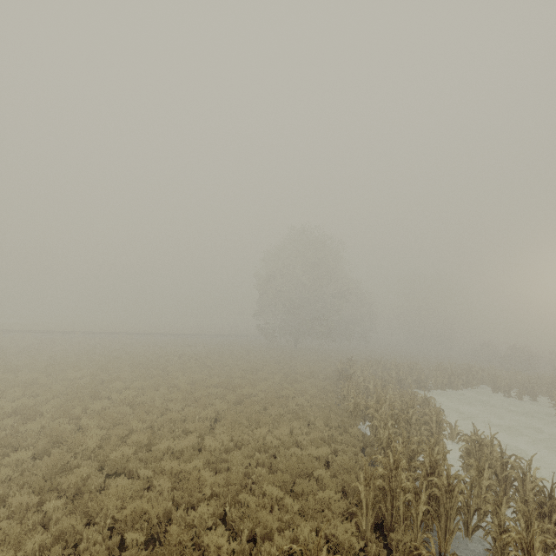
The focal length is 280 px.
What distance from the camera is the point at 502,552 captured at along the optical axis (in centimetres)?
583

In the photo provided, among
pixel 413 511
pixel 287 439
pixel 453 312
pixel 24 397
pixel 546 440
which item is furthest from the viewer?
pixel 453 312

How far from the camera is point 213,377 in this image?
64.6 feet

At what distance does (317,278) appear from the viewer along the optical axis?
3462cm

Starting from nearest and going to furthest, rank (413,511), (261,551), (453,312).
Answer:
(261,551) → (413,511) → (453,312)

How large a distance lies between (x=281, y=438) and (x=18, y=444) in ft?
28.4

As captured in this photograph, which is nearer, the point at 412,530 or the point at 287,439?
the point at 412,530

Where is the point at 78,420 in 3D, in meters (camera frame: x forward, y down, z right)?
(10.87, 5.55, -7.79)

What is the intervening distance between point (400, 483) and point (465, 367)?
27272mm

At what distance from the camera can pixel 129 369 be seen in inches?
775

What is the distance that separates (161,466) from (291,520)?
12.3 ft

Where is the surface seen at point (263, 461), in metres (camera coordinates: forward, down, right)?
(8.98, 5.94, -0.46)

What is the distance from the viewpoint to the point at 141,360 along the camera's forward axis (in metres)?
23.2

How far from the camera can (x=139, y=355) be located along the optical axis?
79.9 feet

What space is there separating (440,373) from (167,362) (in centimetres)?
2295

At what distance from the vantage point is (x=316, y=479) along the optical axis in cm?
863

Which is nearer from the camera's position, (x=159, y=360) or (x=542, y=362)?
(x=159, y=360)

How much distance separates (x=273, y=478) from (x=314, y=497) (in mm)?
1358

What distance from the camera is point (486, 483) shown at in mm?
7348

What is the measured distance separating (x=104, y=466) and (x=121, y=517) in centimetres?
322

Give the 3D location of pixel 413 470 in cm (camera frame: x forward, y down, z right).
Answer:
(859, 595, 418)

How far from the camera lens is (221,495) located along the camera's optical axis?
724 cm

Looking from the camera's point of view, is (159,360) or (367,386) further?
(159,360)
